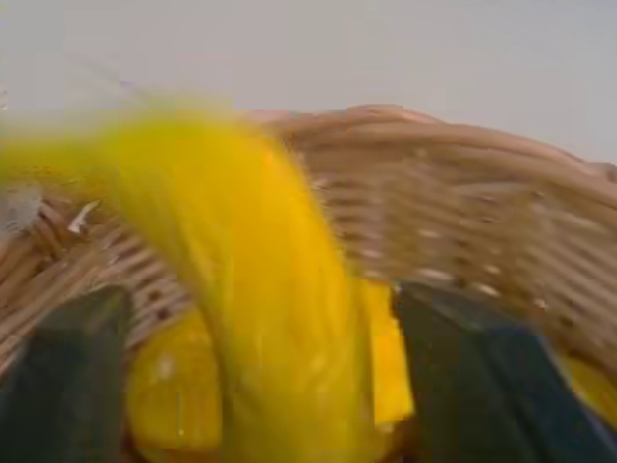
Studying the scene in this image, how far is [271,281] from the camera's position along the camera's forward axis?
92 millimetres

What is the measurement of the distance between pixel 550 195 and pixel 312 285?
0.383ft

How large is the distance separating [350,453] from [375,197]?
12.6 centimetres

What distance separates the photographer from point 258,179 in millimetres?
101

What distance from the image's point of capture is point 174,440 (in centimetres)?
17.4

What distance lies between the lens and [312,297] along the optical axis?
0.092 m

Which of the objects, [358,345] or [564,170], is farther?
[564,170]

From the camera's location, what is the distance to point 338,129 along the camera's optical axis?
200 mm

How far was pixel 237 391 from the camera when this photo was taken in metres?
0.092

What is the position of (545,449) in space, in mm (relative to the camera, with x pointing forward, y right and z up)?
(66, 21, -20)

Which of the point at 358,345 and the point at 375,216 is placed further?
the point at 375,216

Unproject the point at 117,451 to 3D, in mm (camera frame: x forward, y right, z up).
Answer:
(88, -25, -29)

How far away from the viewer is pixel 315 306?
0.092 metres

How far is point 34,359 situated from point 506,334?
53 mm

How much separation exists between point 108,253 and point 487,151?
4.28 inches

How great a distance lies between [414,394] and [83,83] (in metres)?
0.331

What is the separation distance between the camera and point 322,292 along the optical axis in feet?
0.305

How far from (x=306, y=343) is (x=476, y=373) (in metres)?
0.022

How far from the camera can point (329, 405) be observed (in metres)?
0.089

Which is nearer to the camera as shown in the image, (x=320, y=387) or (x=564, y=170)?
(x=320, y=387)

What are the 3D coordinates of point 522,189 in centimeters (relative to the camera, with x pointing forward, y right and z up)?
(19.4, 5.6, 1.1)
